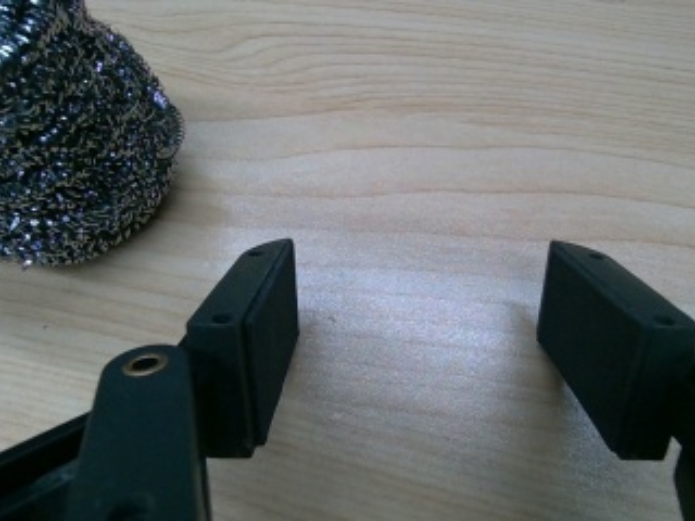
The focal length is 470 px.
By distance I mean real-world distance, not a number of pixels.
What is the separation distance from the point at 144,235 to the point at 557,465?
4.41 inches

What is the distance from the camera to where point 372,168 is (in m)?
0.134

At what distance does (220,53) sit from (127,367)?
5.01 inches

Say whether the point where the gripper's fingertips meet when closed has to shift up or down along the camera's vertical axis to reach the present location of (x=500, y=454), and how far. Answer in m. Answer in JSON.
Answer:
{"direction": "down", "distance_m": 0.034}

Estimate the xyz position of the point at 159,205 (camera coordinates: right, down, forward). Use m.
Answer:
(-0.050, -0.015, 0.131)

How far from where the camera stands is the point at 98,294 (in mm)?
119

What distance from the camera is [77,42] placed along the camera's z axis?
88 millimetres

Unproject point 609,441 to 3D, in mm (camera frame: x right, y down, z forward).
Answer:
(41, 28, 71)

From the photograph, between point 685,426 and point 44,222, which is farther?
point 44,222

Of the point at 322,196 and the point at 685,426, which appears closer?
the point at 685,426

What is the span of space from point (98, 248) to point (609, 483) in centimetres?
12.3

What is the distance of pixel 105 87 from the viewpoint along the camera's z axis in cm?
9.5

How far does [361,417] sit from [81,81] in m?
0.085

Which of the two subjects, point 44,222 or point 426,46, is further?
point 426,46

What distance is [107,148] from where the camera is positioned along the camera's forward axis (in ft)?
0.329

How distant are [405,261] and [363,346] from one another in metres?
0.024

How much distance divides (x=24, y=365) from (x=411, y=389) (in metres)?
0.087

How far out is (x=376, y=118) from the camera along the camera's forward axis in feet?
0.468

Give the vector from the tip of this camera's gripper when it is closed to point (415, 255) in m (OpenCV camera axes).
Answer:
(0.001, -0.008, 0.008)

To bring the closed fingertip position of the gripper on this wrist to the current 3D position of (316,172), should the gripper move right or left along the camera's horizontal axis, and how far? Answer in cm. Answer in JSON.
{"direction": "left", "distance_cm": 2.6}

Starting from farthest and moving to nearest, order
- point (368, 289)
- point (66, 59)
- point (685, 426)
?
point (368, 289) → point (66, 59) → point (685, 426)

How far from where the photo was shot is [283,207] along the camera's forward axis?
0.421 feet

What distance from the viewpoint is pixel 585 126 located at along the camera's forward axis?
13.8 centimetres

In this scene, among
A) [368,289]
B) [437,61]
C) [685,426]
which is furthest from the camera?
[437,61]

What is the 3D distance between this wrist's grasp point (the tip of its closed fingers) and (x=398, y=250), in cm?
1.3

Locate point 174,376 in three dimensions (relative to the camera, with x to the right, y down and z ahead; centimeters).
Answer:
(-2.2, 1.5, 6.1)

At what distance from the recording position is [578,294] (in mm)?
79
